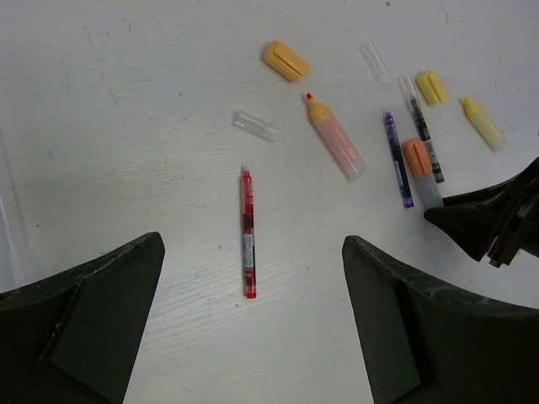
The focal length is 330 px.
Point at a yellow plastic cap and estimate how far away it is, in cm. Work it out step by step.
Location: (280, 56)
Endpoints: (267, 47), (303, 75)
Apparent size = √((303 − 267)² + (75 − 47)²) = 46 px
True size ≈ 4.3 cm
Distance from the camera = focal length × true size ÷ apparent size = 330 × 4.3 ÷ 46 = 30.8 cm
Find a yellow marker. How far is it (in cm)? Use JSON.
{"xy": [474, 111], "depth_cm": 44.9}
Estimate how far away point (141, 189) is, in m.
0.268
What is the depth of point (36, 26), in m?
0.241
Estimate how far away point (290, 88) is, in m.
0.334
